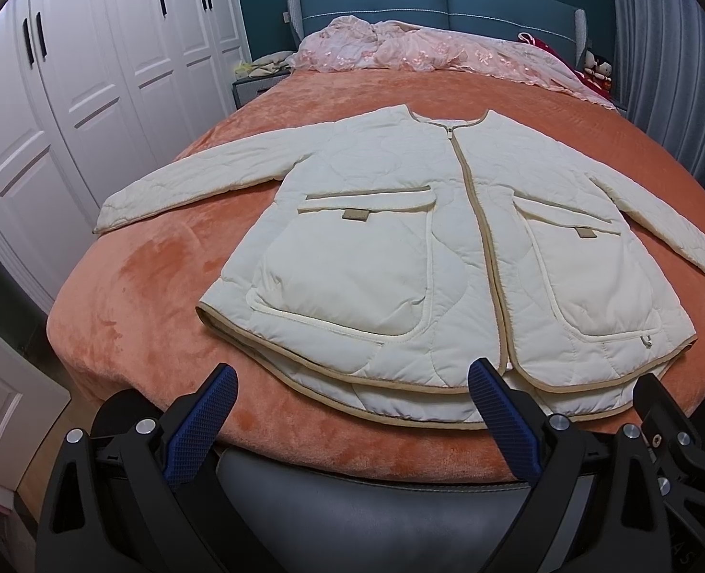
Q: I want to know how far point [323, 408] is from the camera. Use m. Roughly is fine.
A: 0.20 meters
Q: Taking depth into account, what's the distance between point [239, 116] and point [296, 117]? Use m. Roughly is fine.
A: 0.22 meters
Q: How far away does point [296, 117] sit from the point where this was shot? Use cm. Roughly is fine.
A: 64 centimeters
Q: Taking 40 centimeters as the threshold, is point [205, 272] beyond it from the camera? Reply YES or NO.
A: NO
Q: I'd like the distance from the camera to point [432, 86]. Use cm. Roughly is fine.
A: 82 centimeters
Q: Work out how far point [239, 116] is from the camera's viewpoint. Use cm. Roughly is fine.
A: 72 centimeters
